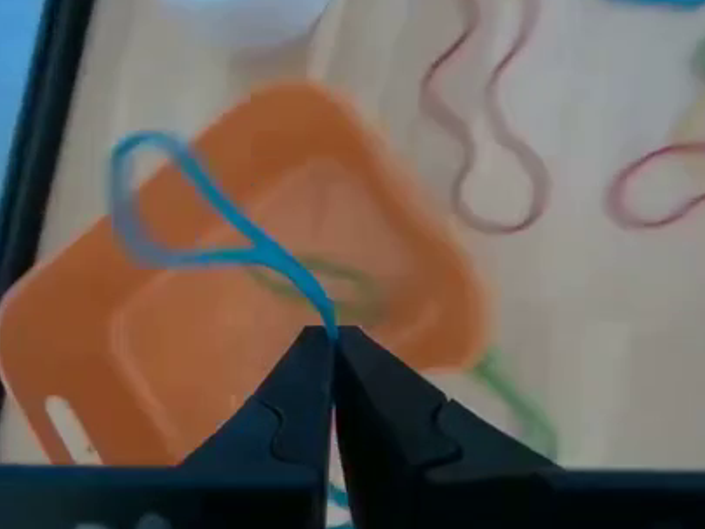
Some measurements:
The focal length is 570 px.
Say how far the orange bin at [246, 291] is from point [557, 368].
Around 16.3 centimeters, point to point.
How much distance separates the camera from the orange bin at [246, 291]?
Close to 31.0 centimeters.
Say the depth of point [596, 279].
The camera is 28.6 centimeters from point [596, 279].
Tell me how far into the scene point [557, 368] sits, measured from the camera.
It's about 28.7 centimeters away.
what is distance of point [345, 361] to the camera
Looks like 8.8 centimeters.
Looking at this photo, what's the depth of point [371, 181]?
30.1 centimeters from the camera.
In this picture, how far from the camera is point [411, 21]?
Maybe 30.3 centimeters.
